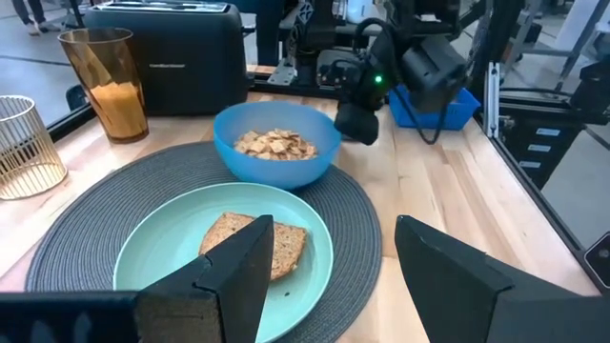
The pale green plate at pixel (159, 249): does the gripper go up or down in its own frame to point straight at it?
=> Down
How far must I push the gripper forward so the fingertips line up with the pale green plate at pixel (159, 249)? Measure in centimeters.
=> 16.9 centimeters
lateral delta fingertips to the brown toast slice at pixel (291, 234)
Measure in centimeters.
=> Left 2.8 centimeters
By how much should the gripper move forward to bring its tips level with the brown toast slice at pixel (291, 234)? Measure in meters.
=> 0.188 meters
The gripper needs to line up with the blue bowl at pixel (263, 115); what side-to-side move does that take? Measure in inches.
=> Left 3.2 inches
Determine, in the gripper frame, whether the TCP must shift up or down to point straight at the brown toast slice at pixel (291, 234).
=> Down
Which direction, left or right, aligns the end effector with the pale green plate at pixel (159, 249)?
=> Left
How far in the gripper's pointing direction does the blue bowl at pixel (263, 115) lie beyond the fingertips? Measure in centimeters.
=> 39.7 centimeters
